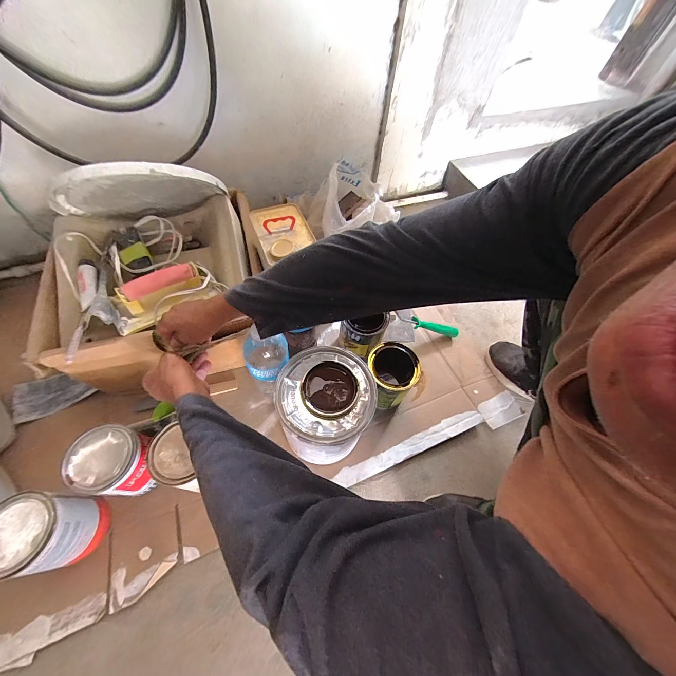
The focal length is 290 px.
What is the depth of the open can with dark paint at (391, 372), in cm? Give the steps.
Endpoints: (389, 341), (389, 411)
Real size ≈ 14.9 cm
Size in pixels = 411 - 341 = 70 px
Depth = focal length · real size / size in pixels = 290 · 14.9 / 70 = 61.7 cm
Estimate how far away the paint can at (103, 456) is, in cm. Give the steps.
Endpoints: (62, 480), (155, 480)
Real size ≈ 15.9 cm
Size in pixels = 155 - 62 = 93 px
Depth = focal length · real size / size in pixels = 290 · 15.9 / 93 = 49.6 cm
